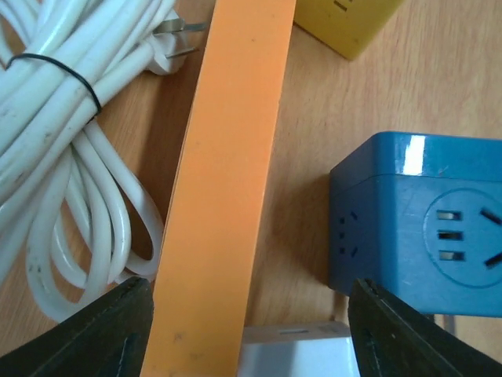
**In image coordinates, is the blue socket cube seen at 416,220 located right or left of the orange power strip?**
right

**Does the white adapter sit right of your fingertips?**
Yep

**The white adapter is the goal: which vertical direction on screen gets the orange power strip there?**
down

**For moving the white adapter to the blue socket cube seen at 416,220, state the direction in the image: up or down.**
up

